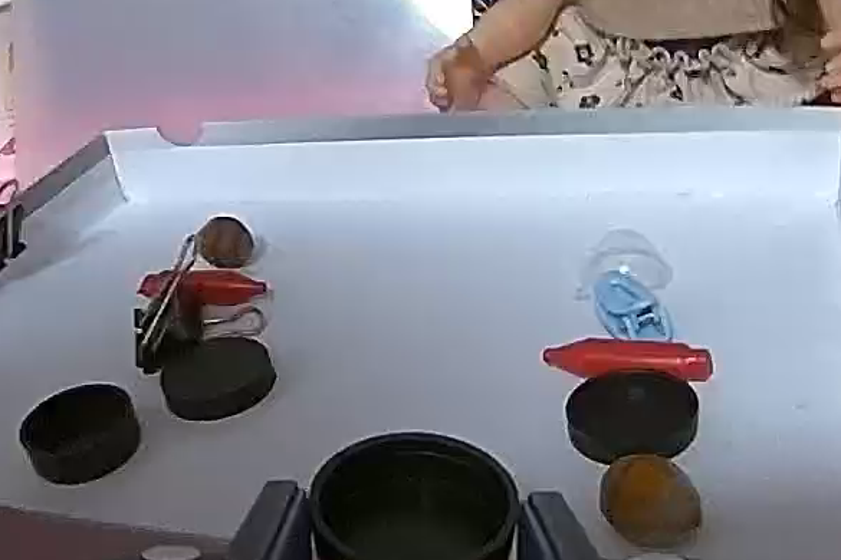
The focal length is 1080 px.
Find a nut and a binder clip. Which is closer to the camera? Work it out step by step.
Nut: at (651, 496), depth ≈ 22.4 cm
Binder clip: at (163, 316), depth ≈ 32.8 cm
Compare the depths: 22.4 < 32.8
Answer: nut
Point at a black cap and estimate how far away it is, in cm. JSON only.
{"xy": [414, 517], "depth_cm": 16.0}
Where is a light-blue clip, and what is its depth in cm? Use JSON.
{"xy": [630, 302], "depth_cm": 30.7}
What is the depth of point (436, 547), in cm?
15.6
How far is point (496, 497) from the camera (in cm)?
15.8
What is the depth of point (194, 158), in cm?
43.4
